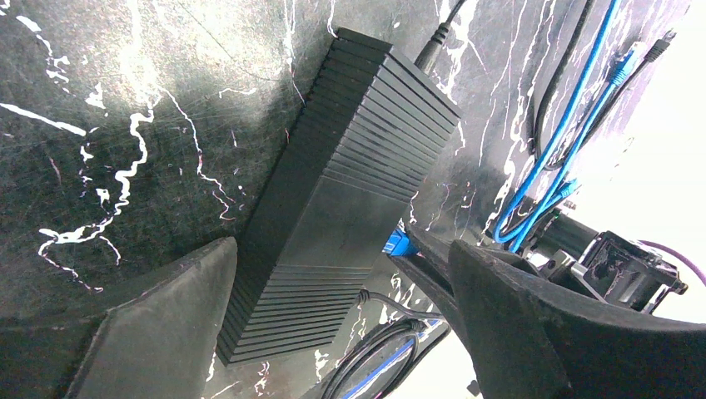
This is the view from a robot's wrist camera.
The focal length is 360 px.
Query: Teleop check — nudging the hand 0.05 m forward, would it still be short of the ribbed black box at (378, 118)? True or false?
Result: false
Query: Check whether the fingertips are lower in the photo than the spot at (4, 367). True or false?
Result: false
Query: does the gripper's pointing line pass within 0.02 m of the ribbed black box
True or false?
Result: false
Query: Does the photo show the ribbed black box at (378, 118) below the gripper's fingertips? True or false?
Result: false
